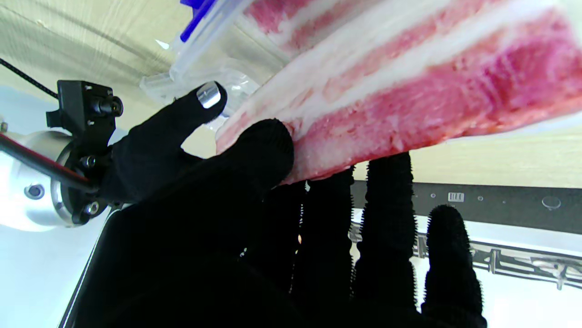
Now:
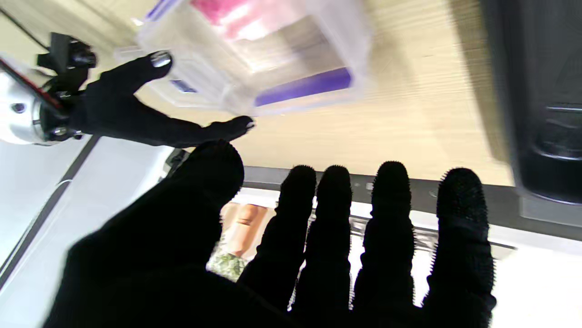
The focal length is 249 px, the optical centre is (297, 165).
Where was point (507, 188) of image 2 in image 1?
out of view
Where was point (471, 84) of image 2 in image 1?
out of view
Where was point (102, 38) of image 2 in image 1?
[125, 68]
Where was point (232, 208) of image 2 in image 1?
hidden
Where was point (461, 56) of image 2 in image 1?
out of view
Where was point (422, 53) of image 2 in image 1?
out of view
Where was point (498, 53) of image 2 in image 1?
out of view
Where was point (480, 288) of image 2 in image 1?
on the gripper
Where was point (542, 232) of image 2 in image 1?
out of view
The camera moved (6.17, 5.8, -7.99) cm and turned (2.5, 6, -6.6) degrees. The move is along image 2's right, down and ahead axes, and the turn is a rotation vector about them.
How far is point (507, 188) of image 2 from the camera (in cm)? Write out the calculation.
Match in image 1: out of view, so can't triangulate
Depth ≈ 43.1 cm
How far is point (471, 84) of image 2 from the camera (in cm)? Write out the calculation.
Match in image 1: out of view, so can't triangulate
Depth ≈ 24.4 cm
